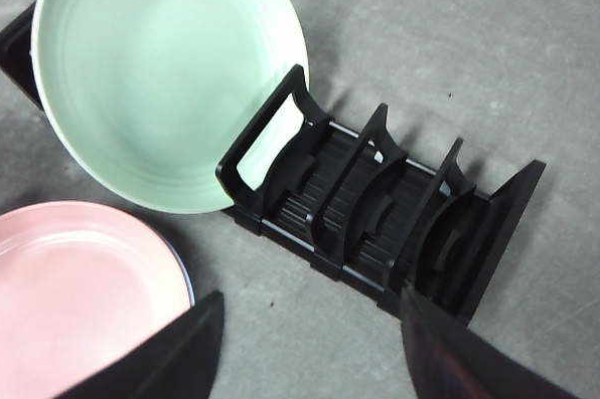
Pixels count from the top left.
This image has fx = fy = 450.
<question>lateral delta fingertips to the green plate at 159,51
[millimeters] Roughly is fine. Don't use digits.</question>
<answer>Left by one hundred six millimetres</answer>
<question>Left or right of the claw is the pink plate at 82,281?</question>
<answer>Left</answer>
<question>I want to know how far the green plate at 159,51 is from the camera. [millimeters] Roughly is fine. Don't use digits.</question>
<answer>Three hundred twenty millimetres</answer>
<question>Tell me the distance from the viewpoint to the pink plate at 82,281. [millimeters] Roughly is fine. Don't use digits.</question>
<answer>Three hundred forty-two millimetres</answer>
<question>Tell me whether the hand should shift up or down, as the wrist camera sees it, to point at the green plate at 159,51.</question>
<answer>Up</answer>
